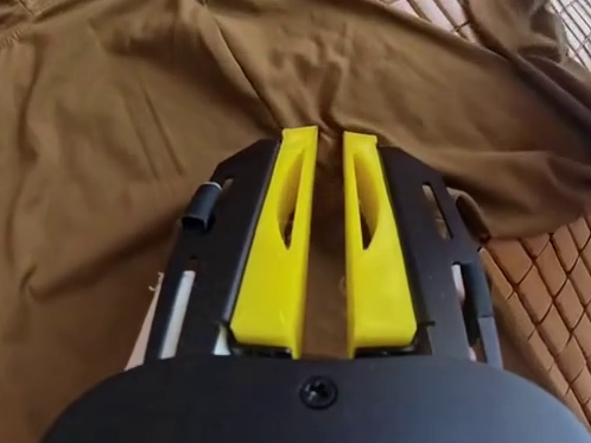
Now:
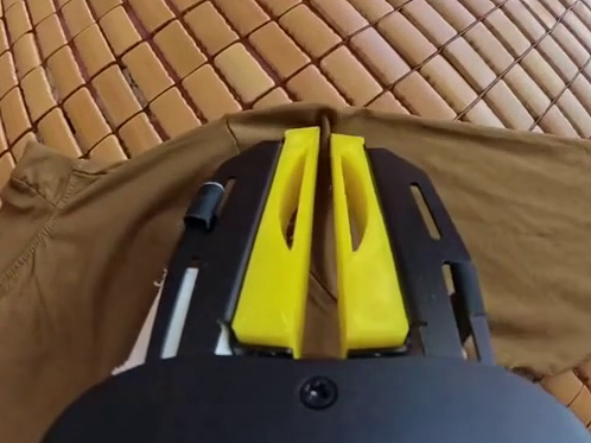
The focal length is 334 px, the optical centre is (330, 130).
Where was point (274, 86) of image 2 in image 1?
out of view
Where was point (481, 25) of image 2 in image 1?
out of view
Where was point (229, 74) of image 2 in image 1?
out of view
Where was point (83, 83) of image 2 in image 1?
out of view
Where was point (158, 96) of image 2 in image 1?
out of view
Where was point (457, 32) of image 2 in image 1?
out of view
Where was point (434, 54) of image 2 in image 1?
out of view
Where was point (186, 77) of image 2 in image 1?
out of view
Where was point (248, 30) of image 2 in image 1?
out of view
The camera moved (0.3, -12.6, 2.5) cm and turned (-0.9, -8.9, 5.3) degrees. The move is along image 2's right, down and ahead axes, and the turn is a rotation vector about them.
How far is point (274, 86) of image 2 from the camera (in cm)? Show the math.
Same point in image 1: out of view, so can't triangulate
Depth by eye ≈ 24.6 cm
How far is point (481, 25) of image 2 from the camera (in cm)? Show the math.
Same point in image 1: out of view, so can't triangulate
Depth by eye ≈ 28.7 cm
